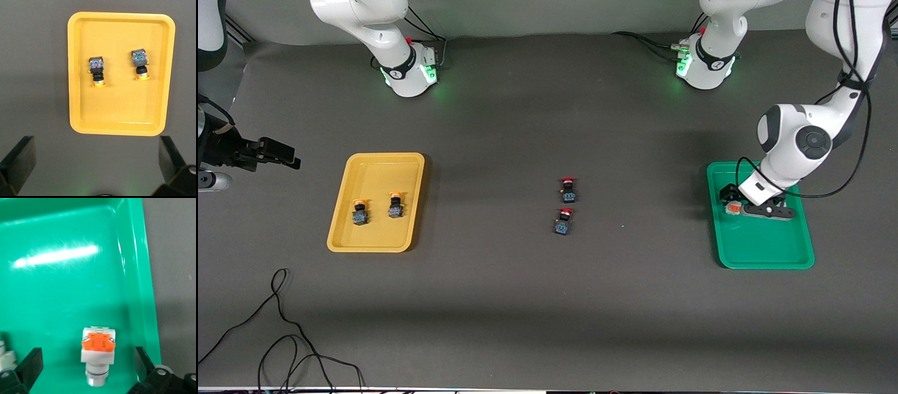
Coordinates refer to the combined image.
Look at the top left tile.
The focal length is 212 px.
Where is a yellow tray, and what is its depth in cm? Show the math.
Location: (119, 30)
Edges: (117, 135), (121, 13)
Span in pixels = sqrt((121 - 117)^2 + (135 - 13)^2) = 122 px
Actual span: about 33.9 cm
Distance = focal length * actual span / span in pixels = 212 * 33.9 / 122 = 58.9 cm
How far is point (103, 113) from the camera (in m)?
0.614
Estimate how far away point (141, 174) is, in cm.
66.5
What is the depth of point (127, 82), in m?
0.586
